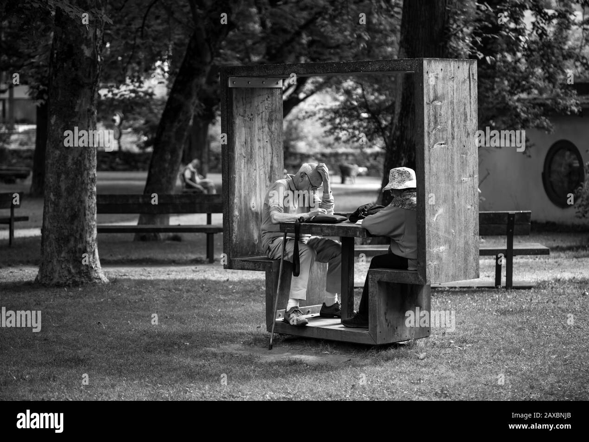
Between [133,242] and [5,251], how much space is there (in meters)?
2.67

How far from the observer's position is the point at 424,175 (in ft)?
23.2

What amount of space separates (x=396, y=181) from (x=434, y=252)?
67 cm

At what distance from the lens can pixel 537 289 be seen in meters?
11.1

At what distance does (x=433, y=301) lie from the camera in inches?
405

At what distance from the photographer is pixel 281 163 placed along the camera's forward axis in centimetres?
896

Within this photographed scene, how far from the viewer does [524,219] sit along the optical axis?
38.3 feet

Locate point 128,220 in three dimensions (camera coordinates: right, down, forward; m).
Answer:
(-4.38, -0.02, 23.68)

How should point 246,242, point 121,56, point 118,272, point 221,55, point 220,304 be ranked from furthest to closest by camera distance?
point 221,55 → point 121,56 → point 118,272 → point 220,304 → point 246,242

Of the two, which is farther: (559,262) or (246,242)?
(559,262)

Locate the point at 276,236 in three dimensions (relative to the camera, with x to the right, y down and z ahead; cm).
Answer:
(-16, 15, 830)

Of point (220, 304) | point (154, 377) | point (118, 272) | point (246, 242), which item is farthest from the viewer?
point (118, 272)

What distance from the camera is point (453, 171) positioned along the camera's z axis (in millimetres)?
7341

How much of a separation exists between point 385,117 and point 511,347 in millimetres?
14978

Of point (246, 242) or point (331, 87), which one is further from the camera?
point (331, 87)

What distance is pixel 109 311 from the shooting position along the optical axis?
31.5 ft

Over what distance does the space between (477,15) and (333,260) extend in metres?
8.53

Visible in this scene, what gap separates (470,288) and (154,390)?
5.80 m

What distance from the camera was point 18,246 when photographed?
15949mm

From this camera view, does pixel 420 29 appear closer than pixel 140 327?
No

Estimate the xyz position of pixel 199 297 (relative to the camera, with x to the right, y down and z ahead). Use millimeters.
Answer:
(-1133, 905, 10663)

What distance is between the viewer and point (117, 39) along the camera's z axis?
724 inches
